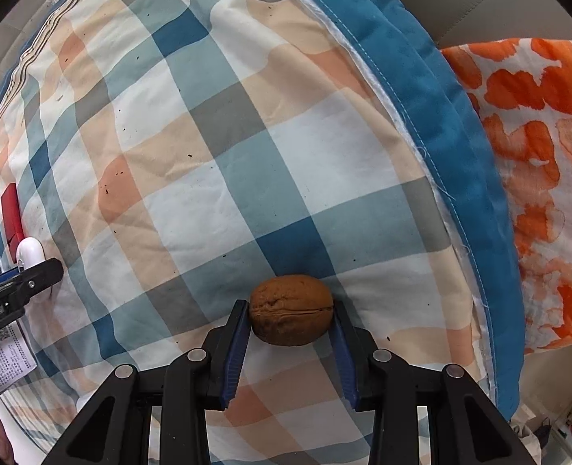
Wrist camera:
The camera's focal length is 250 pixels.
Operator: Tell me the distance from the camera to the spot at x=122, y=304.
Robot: 126 mm.
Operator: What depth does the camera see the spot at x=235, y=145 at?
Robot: 114 mm.
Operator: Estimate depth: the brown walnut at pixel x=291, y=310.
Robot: 101 mm.
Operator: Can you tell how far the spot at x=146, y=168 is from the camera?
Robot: 118 mm.
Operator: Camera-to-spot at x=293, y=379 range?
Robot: 137 mm.
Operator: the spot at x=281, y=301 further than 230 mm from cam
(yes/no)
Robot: No.
